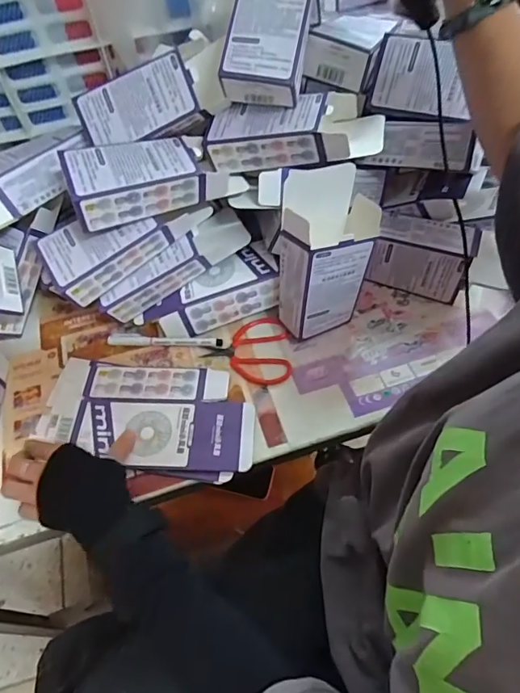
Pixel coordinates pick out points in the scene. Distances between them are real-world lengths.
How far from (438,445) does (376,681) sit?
266 millimetres

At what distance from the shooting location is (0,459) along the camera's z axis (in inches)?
19.62

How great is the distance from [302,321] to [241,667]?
0.363m

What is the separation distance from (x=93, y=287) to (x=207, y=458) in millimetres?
222

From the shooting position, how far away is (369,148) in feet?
1.627

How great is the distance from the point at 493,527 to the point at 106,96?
0.544 metres

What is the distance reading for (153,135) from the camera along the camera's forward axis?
19.97 inches

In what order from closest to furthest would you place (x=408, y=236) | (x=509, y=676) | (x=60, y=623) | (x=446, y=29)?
(x=509, y=676), (x=446, y=29), (x=408, y=236), (x=60, y=623)

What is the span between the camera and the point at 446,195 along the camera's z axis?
1.746 ft

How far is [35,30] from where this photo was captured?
53.3 centimetres

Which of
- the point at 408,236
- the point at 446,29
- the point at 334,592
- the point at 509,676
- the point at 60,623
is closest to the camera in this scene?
the point at 509,676

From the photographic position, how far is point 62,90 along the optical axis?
1.922 feet

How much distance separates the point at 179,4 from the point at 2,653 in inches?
48.60

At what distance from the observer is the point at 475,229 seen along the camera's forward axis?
1.788 ft

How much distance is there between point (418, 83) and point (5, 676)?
129.4 centimetres

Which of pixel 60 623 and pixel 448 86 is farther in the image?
pixel 60 623

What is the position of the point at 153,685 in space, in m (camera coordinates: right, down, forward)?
(-0.103, 0.327, 0.447)

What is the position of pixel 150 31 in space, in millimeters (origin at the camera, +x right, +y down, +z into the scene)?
(-130, -373, 549)

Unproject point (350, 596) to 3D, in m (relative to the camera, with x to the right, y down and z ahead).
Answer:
(0.090, 0.249, 0.461)

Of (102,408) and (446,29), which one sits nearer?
(446,29)

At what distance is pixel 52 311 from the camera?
23.99 inches

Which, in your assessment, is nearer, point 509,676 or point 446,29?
point 509,676

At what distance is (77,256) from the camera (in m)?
0.499
